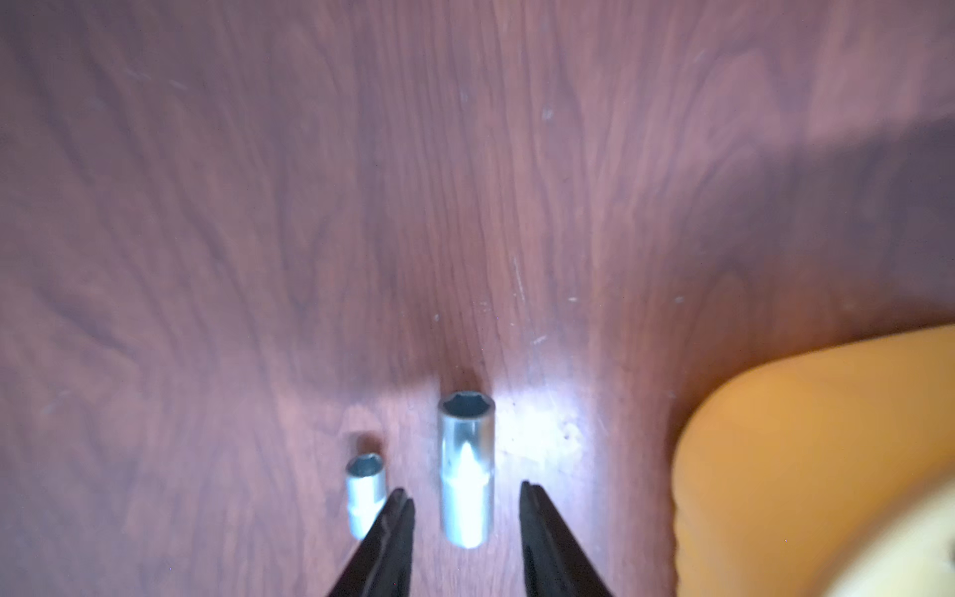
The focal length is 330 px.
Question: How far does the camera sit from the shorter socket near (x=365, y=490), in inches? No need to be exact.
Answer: The camera is 5 in from the shorter socket near (x=365, y=490).

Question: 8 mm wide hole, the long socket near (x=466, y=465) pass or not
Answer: no

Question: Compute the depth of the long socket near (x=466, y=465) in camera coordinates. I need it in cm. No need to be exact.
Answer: 11 cm.

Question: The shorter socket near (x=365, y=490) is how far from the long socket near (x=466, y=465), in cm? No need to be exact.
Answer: It comes to 4 cm.

